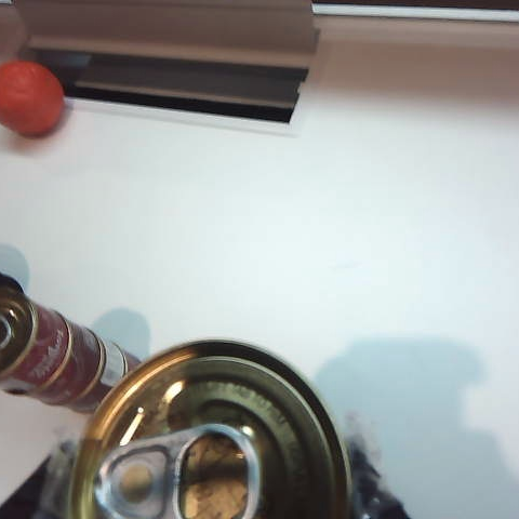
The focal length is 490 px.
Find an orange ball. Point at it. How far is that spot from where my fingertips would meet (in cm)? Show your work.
Where the fingertips would meet: pixel (210, 449), depth: about 9.6 cm
Orange ball: pixel (23, 92), depth: about 48.3 cm
Ahead = object depth - fingertip depth = 48.3 - 9.6 = 38.7 cm
Right of the fingertips: about -21.9 cm
Down from the fingertips: about -19.9 cm
Distance = sqrt(ahead^2 + right^2 + down^2) = sqrt(38.7^2 + (-21.9)^2 + (-19.9)^2) = 48.7 cm
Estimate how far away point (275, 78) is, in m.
0.500
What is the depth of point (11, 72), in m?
0.485
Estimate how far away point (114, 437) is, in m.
0.097
